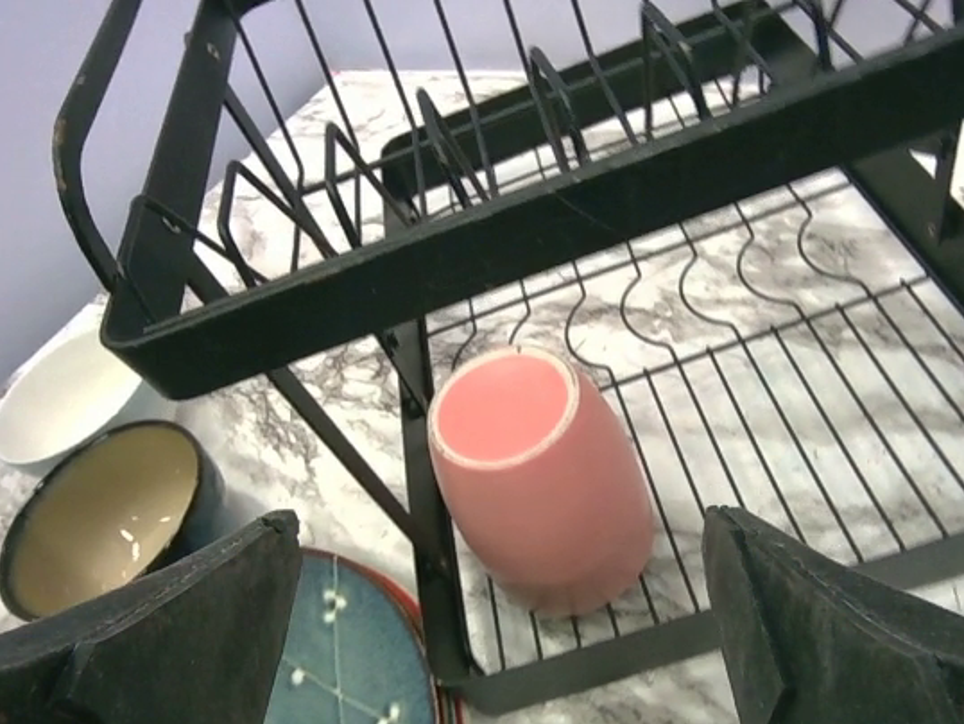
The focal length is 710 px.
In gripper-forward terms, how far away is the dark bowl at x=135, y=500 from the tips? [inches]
6.3 inches
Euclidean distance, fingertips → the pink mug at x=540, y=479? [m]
0.094 meters
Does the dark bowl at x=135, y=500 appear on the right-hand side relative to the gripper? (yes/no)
no
